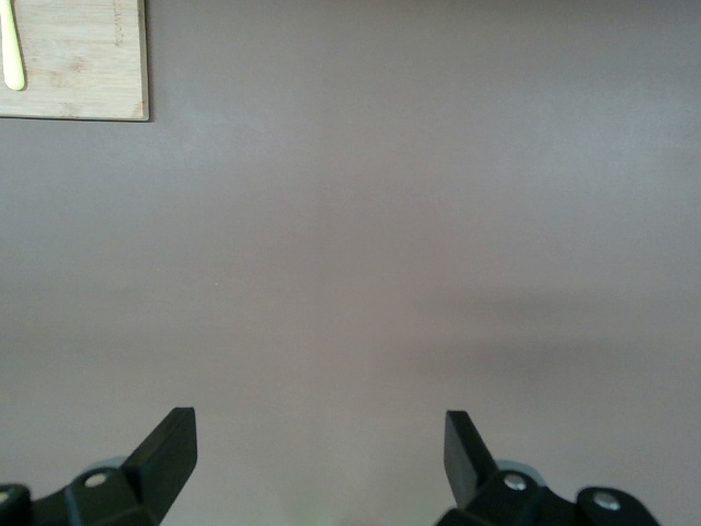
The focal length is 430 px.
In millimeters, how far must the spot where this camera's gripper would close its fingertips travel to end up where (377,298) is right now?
443

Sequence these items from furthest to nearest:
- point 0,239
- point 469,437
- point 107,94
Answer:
point 0,239 → point 107,94 → point 469,437

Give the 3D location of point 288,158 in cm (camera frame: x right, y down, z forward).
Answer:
(-8.7, -14.3, 57.0)

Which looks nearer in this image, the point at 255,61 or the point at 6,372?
the point at 255,61

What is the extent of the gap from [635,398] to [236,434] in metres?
0.61

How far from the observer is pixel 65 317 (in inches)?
24.00

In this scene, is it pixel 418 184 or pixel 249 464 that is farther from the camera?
pixel 249 464

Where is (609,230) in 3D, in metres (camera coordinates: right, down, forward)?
(0.358, -0.048, 0.587)

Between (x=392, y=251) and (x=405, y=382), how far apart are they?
19.8 cm

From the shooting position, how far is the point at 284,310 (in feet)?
2.00

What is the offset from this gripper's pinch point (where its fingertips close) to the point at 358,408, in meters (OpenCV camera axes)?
(0.019, 0.155, 0.471)

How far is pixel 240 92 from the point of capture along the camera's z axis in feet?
1.82

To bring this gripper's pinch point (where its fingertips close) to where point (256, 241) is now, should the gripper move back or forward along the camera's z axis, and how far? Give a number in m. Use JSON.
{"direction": "forward", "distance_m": 0.426}

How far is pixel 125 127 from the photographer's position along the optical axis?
0.56 meters

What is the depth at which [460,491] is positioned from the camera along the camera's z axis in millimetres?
127

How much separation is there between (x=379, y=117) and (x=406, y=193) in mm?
106

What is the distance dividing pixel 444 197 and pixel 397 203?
0.07m

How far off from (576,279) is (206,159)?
542mm

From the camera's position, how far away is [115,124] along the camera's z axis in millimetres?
562

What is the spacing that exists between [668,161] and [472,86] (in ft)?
0.95

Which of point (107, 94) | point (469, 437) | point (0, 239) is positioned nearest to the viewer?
point (469, 437)

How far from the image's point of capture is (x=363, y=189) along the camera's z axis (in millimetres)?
577

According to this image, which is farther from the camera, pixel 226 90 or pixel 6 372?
pixel 6 372

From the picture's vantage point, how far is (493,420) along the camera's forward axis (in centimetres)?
63.7

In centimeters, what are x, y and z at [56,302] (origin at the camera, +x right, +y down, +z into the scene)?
(-42.8, 5.5, 60.6)

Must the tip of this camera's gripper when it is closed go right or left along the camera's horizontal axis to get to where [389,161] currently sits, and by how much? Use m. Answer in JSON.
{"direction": "right", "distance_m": 0.059}

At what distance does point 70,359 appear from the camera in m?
0.62
